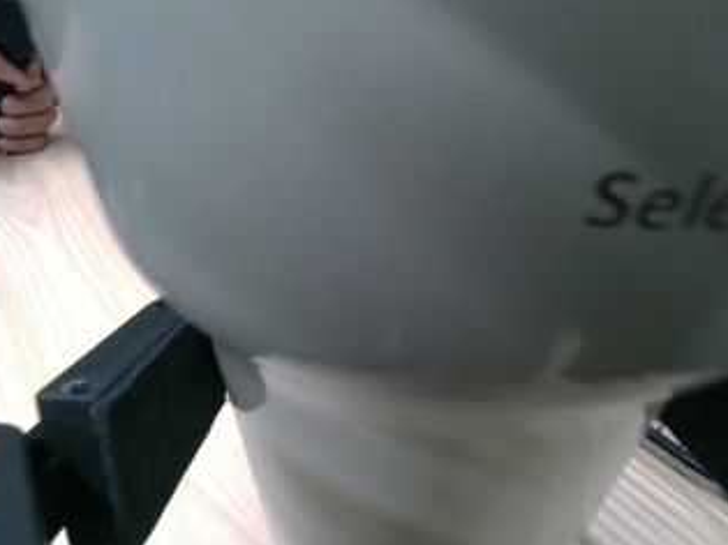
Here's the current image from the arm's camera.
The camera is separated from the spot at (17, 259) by 29.5 centimetres.
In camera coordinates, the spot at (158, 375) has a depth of 7.2 centimetres.
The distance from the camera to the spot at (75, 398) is 6.2 centimetres.
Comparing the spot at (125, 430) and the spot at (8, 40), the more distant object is the spot at (8, 40).
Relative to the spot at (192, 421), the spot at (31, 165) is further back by 31.0 centimetres.
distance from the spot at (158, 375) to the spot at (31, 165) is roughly 40.2 centimetres
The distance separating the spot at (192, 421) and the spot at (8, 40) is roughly 37.9 centimetres.
